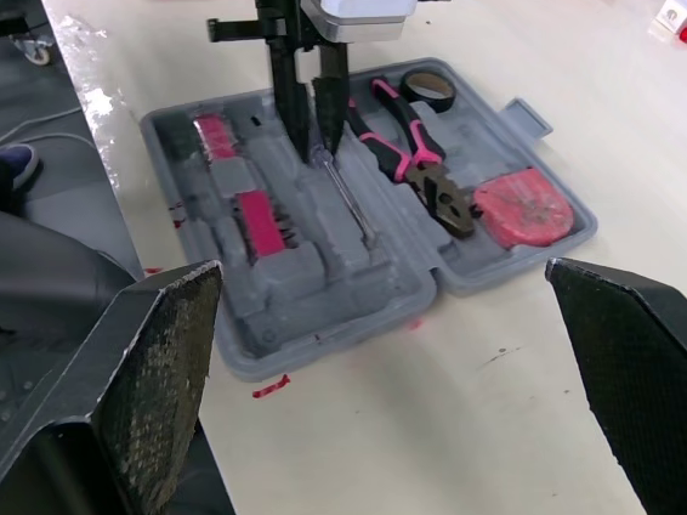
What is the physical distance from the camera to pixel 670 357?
0.213 ft

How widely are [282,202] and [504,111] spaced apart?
183 millimetres

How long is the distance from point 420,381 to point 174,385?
19.2 cm

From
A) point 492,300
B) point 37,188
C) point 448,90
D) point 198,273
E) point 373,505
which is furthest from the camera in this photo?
point 37,188

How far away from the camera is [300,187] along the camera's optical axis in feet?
0.999

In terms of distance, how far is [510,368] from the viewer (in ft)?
0.845

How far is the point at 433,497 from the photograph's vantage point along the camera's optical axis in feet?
0.715

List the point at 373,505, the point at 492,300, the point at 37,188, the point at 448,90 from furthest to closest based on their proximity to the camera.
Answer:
the point at 37,188 > the point at 448,90 > the point at 492,300 > the point at 373,505

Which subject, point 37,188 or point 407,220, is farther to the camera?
point 37,188

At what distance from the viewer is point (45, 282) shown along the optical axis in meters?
0.397

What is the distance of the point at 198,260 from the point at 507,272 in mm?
178

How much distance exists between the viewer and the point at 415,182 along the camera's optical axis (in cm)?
31.0

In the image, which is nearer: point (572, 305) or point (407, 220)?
point (572, 305)

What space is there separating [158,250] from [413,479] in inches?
7.38

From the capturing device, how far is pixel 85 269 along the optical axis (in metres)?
0.441

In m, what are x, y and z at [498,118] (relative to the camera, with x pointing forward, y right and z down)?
(0.346, 0.114, -0.102)

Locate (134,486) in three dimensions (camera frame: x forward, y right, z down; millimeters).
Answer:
(61, -27, 30)

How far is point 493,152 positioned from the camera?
13.42 inches

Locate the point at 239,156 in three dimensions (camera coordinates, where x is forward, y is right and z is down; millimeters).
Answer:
(307, -68, -66)

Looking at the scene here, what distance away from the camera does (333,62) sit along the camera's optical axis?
28.6cm

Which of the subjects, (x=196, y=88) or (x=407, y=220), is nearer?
(x=407, y=220)

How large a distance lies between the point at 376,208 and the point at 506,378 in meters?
0.123
